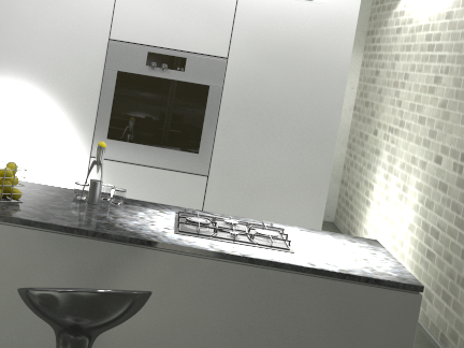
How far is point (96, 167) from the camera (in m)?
4.248
